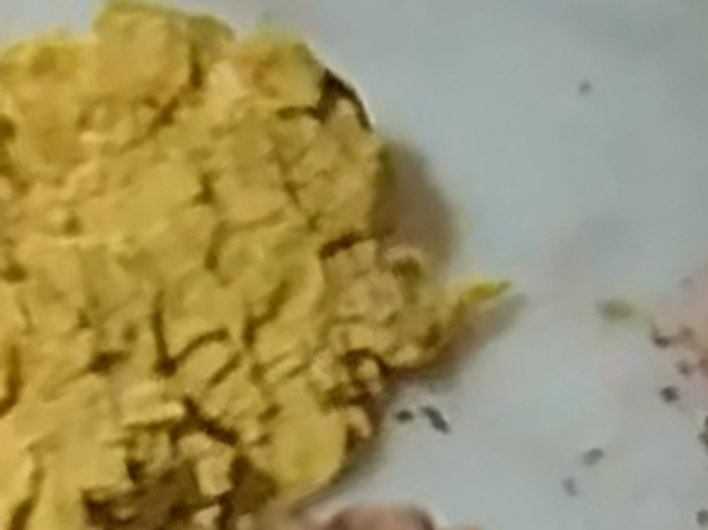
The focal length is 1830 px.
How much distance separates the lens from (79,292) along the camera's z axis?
1.795ft

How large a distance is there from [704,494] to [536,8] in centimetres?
24.3

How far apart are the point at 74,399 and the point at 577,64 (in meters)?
0.292

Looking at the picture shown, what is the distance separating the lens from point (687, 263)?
26.36 inches

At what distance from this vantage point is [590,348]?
0.627m

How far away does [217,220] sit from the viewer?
56.9 cm

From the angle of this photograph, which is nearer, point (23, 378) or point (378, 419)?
point (23, 378)

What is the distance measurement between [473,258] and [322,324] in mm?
103

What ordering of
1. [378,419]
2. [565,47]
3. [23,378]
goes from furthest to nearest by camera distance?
[565,47]
[378,419]
[23,378]

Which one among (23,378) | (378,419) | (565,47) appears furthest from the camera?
(565,47)

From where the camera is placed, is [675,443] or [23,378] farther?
[675,443]

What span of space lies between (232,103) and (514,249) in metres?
0.124

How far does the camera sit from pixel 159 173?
0.575 m

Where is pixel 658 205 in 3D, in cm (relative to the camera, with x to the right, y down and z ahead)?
(11.3, -2.2, 68.3)

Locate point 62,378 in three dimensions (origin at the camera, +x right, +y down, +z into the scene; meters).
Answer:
(-0.085, 0.033, 0.533)

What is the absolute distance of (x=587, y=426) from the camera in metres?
0.604

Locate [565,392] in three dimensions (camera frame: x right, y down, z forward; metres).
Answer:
(0.071, 0.043, 0.613)

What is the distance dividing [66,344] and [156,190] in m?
0.063

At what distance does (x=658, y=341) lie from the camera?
2.080ft

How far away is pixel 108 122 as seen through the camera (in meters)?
0.594

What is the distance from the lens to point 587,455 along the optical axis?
23.56 inches

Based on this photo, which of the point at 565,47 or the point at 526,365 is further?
the point at 565,47

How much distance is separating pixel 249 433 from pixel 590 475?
114 mm
